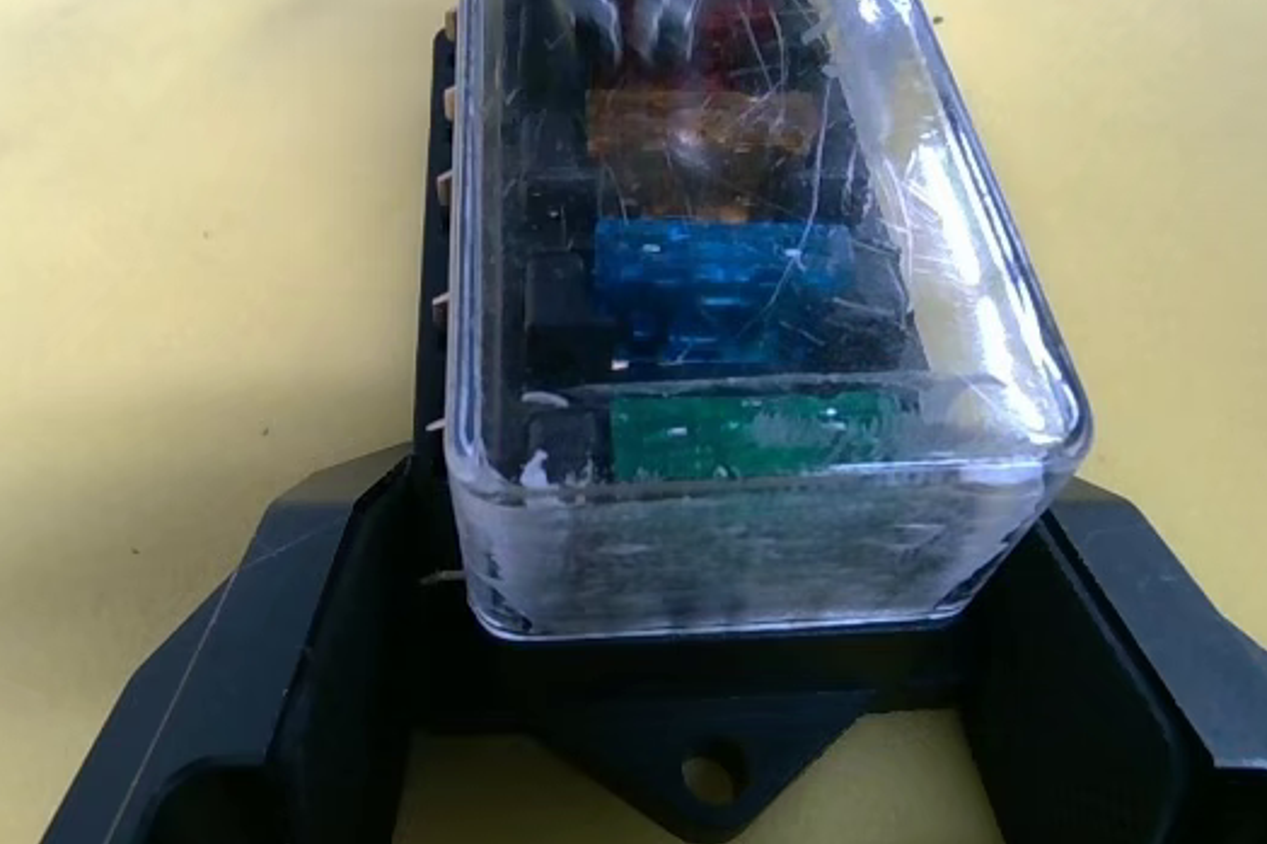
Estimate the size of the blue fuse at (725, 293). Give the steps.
Actual span ~ 1.8 cm
Endpoints: (594, 291), (839, 296)
Apparent span = sqrt((839 - 594)**2 + (296 - 291)**2) = 245 px
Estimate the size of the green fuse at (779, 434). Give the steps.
Actual span ~ 1.8 cm
Endpoints: (613, 440), (889, 431)
Apparent span = sqrt((889 - 613)**2 + (440 - 431)**2) = 276 px
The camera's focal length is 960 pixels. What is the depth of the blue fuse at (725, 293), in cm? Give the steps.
Depth = focal length * actual span / apparent span = 960 * 1.8 / 245 = 7.1 cm
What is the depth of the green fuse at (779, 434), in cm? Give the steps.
Depth = focal length * actual span / apparent span = 960 * 1.8 / 276 = 6.3 cm
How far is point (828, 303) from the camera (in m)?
0.071
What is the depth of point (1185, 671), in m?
0.060
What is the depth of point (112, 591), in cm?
9.6
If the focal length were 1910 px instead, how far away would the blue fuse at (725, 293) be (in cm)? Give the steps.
Depth = focal length * actual span / apparent span = 1910 * 1.8 / 245 = 14.0 cm
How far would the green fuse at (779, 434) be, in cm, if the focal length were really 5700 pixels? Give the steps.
Depth = focal length * actual span / apparent span = 5700 * 1.8 / 276 = 37.2 cm
